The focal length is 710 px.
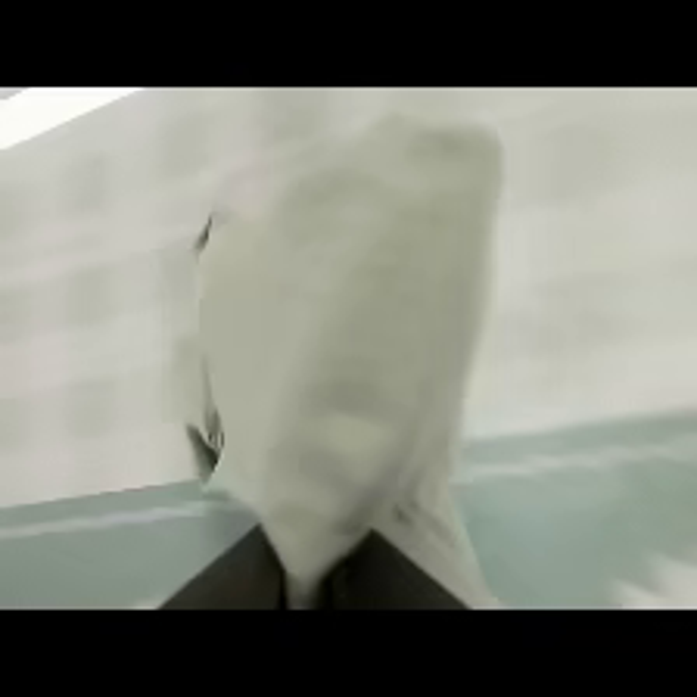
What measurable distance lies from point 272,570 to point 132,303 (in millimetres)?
368

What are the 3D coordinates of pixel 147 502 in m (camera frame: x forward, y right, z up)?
(0.481, -0.104, -0.077)

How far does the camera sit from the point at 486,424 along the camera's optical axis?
38.3 centimetres

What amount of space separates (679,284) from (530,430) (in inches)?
3.94

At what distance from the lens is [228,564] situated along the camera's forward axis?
0.493 feet

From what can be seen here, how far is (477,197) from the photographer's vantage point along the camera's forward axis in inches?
15.58

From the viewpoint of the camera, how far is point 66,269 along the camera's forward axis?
0.516 metres

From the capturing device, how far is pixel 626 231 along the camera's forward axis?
1.178 ft

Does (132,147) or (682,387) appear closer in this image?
(682,387)

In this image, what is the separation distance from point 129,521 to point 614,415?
1.027 feet

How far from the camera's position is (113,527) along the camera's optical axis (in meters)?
0.493

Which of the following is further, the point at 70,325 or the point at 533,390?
the point at 70,325

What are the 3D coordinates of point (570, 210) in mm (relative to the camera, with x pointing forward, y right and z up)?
(371, 139, 93)

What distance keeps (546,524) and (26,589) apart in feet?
1.212

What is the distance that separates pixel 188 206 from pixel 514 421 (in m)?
0.253

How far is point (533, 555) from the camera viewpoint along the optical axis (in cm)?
37.0

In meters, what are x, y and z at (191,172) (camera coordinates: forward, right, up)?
(0.474, -0.073, 0.143)

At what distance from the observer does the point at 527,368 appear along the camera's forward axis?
0.376 m

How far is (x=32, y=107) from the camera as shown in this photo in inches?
21.12

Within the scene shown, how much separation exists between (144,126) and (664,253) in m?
0.339

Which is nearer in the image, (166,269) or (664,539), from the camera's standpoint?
(664,539)
